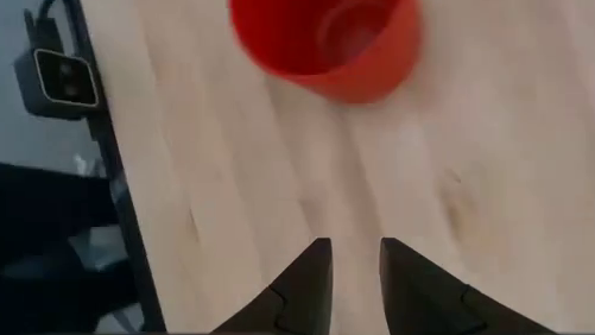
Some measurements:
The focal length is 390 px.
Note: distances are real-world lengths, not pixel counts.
[request] So how far is the spot at pixel (x=480, y=258) from the spot at pixel (x=485, y=304)?
[reply] approximately 179 millimetres
[request] Depth to the spot at pixel (x=571, y=114), please.
[reply] approximately 206 millimetres
[request] how far away is the spot at pixel (x=480, y=258) from the camera in this shot
[reply] approximately 224 millimetres
[request] Has the spot at pixel (x=517, y=29) got more than 100 millimetres of space between it and the camera? Return a boolean.
[reply] true
[request] depth of the spot at pixel (x=540, y=206) relative to the spot at pixel (x=485, y=304), how much more
[reply] approximately 146 millimetres
